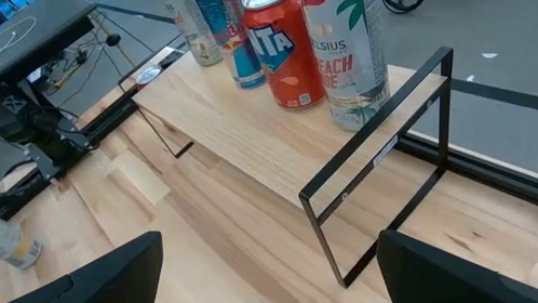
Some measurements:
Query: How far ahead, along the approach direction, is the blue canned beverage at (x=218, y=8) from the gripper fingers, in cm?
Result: 32.1 cm
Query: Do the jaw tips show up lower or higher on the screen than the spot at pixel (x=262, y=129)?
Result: lower
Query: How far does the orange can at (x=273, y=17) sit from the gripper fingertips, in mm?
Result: 258 mm
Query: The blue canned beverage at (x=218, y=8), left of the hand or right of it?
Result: left
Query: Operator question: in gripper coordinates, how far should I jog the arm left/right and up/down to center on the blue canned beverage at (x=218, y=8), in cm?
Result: left 3.5 cm / up 9.9 cm
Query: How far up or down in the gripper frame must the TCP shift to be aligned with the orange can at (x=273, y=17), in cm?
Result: up 8.3 cm
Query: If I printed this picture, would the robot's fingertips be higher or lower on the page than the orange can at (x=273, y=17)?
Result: lower
